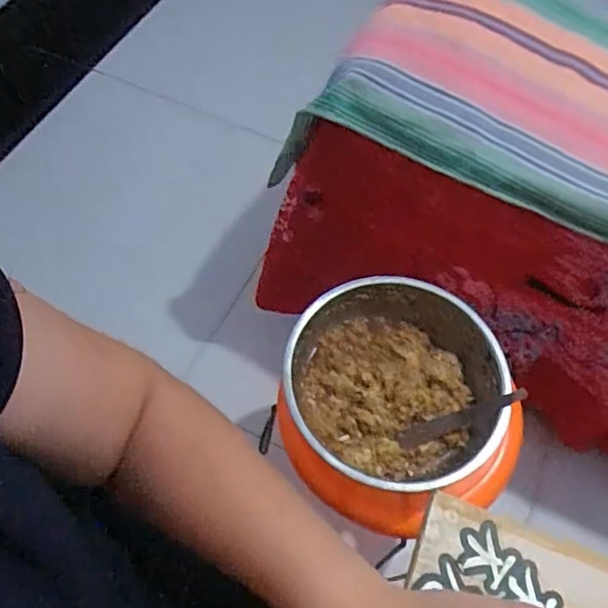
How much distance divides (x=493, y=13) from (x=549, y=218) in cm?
25.3

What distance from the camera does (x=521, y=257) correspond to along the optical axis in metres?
0.681

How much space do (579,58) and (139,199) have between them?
27.41 inches

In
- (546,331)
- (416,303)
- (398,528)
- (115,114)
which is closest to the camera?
(398,528)

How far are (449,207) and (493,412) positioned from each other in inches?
9.57

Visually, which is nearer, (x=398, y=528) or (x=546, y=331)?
(x=398, y=528)

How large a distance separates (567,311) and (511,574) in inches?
17.06

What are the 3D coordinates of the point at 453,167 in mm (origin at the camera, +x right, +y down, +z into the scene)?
(163, -149, 632)

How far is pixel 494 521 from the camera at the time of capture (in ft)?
1.254

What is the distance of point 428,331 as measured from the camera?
0.669 meters

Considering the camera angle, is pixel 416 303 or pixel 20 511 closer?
pixel 20 511

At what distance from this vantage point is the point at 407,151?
2.137 feet

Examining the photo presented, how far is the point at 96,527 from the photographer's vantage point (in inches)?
13.73

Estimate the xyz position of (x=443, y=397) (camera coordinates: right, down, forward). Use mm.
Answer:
(152, 102, 622)

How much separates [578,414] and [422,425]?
35.8 centimetres

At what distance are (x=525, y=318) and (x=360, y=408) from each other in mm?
286

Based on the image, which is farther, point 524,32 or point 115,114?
point 115,114

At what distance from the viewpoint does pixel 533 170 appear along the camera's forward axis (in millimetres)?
611

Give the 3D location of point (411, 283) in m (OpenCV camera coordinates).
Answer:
(0.120, -0.023, 0.643)

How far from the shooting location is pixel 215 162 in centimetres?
97.4

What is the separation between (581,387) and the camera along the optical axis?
0.798 m

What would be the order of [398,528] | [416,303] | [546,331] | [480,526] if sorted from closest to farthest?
1. [480,526]
2. [398,528]
3. [416,303]
4. [546,331]

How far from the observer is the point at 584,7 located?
0.726m
